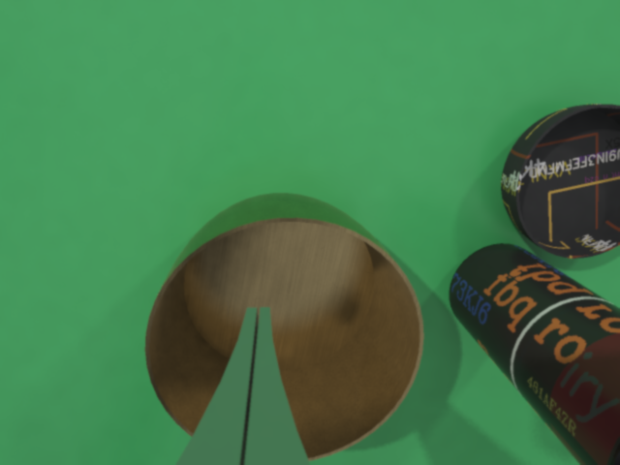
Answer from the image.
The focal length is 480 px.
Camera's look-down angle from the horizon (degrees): 72
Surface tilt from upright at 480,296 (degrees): 0
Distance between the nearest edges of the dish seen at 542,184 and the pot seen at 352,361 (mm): 68
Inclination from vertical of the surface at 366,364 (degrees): 5
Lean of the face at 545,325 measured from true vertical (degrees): 0
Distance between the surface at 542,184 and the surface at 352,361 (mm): 135
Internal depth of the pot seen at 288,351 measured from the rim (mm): 61
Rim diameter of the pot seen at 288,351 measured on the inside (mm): 108
